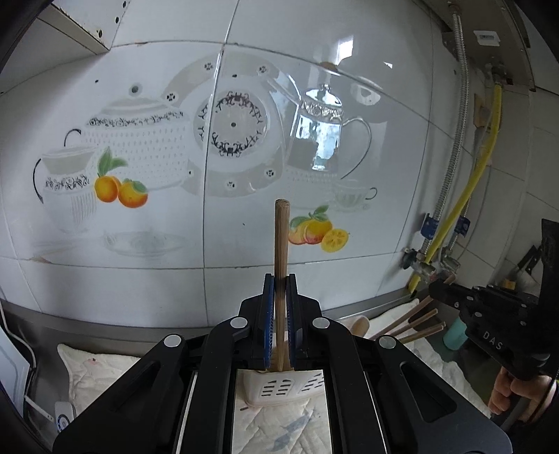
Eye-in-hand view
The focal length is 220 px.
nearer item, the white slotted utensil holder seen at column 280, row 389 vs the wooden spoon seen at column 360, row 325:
the white slotted utensil holder
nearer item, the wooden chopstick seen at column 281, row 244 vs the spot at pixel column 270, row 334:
the spot at pixel column 270, row 334
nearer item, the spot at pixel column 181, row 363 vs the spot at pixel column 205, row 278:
the spot at pixel column 181, row 363
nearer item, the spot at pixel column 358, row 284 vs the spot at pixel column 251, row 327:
the spot at pixel column 251, row 327
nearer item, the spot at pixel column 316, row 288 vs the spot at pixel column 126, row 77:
the spot at pixel column 126, row 77
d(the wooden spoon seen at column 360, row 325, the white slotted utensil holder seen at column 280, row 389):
0.163 m
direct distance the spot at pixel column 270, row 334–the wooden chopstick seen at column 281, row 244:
0.047 m
